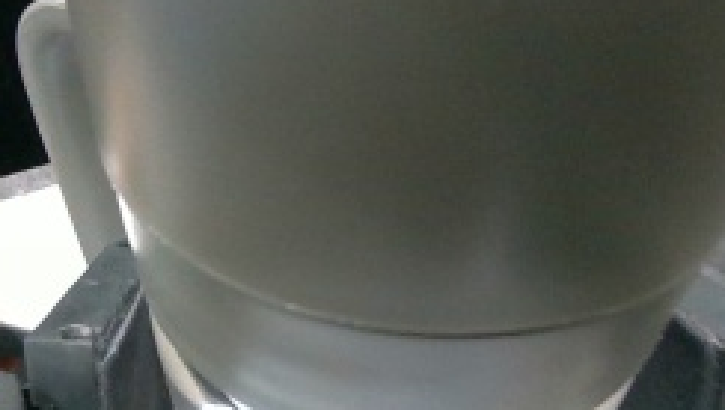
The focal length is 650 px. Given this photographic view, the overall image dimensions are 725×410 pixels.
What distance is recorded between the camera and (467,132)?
42 millimetres

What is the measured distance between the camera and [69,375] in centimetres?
6.6

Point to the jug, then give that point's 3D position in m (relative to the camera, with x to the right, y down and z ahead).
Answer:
(432, 164), at (0.004, -0.003, 0.043)

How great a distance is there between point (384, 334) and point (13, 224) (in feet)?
1.616

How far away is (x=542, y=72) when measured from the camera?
0.129 feet

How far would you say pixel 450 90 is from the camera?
0.131 feet

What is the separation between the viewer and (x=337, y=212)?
1.81 inches

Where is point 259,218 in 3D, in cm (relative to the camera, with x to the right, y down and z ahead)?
(-0.8, 0.1, 4.8)

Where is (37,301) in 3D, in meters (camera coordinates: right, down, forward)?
(-0.218, 0.065, 0.415)

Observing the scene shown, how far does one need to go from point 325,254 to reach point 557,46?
22 millimetres

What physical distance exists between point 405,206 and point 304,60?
12 mm

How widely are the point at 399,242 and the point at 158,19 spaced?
22 mm

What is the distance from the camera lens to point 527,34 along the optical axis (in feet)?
0.124

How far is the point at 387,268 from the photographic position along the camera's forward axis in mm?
49

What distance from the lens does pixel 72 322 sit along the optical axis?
6.9 cm
